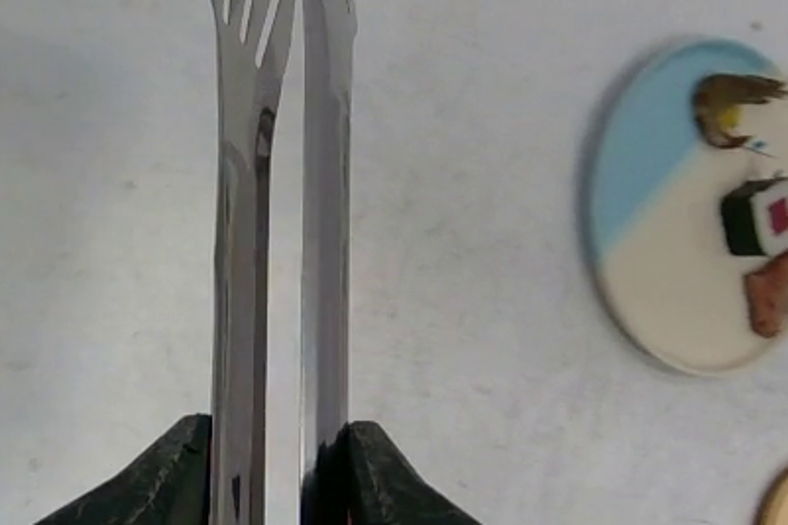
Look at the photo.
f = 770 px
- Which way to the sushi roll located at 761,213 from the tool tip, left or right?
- Right.
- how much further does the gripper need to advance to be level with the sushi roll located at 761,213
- 0.279 m.
